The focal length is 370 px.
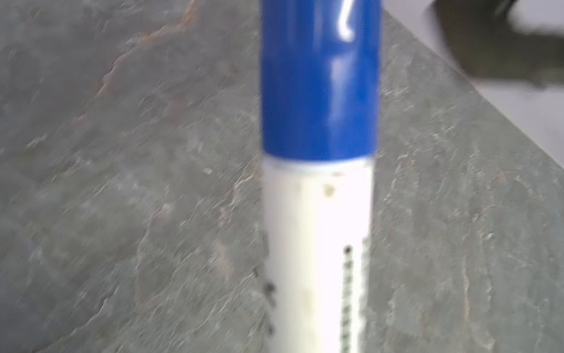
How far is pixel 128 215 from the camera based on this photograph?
232 millimetres

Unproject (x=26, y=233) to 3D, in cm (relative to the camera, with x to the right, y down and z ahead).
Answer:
(-13.5, 2.9, 20.9)

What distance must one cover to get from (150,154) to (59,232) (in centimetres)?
7.0

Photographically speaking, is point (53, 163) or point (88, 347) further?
point (53, 163)

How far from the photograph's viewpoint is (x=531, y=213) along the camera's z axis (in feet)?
1.184

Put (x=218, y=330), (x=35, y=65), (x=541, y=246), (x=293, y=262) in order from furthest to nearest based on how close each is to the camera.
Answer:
(x=541, y=246) > (x=35, y=65) > (x=218, y=330) > (x=293, y=262)

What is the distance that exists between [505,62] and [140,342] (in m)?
0.199

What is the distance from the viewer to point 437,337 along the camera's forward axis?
255mm

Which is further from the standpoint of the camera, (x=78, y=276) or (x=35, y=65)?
(x=35, y=65)

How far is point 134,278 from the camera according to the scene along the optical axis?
0.214m

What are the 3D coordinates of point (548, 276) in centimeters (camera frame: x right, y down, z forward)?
(23.7, 8.3, 32.3)

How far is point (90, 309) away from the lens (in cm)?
19.9

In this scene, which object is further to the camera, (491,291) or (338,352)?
(491,291)

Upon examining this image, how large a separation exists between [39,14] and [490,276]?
1.309 ft

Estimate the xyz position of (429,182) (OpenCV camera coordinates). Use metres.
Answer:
(0.134, 0.005, 0.335)

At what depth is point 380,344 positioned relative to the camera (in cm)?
23.9

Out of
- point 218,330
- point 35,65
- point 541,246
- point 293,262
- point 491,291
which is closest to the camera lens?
point 293,262

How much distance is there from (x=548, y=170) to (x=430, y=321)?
26.9 cm

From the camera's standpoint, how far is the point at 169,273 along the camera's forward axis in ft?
0.726

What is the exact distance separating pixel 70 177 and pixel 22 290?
0.213ft

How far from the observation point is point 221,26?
35.4cm

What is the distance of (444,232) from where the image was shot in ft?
1.019

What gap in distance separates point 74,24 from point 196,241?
0.189 meters
